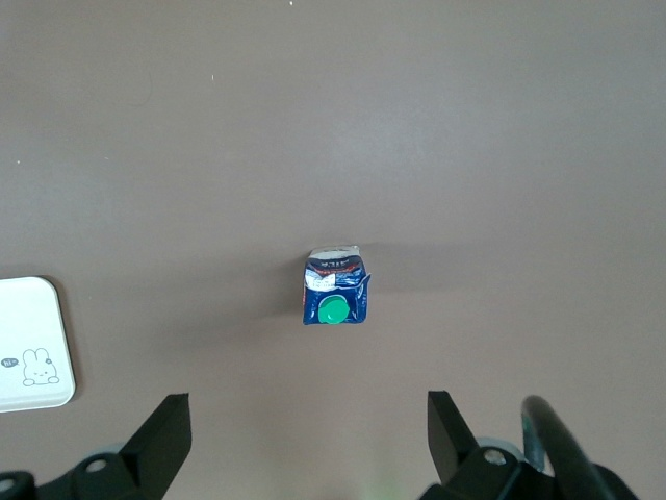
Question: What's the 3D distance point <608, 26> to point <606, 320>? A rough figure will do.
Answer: 45 cm

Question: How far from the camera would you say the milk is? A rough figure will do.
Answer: 44 cm

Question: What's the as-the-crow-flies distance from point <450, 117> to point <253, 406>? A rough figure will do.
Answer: 56 cm

